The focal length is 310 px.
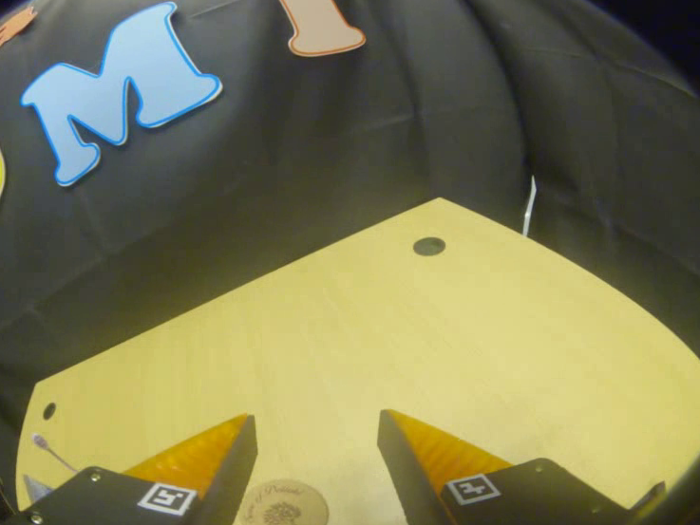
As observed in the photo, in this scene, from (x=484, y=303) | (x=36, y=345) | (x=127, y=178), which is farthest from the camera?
(x=36, y=345)

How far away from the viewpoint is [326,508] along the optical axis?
0.19 m

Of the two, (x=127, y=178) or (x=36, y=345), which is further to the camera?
(x=36, y=345)

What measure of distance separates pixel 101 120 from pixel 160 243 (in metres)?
0.29

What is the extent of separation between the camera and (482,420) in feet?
0.77

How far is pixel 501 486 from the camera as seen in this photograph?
6.1 cm

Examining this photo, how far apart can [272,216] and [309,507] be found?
49.8 cm

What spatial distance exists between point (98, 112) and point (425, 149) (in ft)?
1.95

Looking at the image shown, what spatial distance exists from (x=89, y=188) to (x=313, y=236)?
0.44 metres

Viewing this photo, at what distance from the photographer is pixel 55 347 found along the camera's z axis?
50.3 cm

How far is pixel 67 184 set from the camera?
37.4 cm

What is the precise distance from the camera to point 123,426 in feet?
1.05

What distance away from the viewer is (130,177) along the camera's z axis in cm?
41.5

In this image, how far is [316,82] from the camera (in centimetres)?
44.6

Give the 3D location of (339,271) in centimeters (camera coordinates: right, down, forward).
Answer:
(-1.7, 1.7, 52.3)

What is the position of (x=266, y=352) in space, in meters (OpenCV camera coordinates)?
(-0.112, 0.137, 0.398)
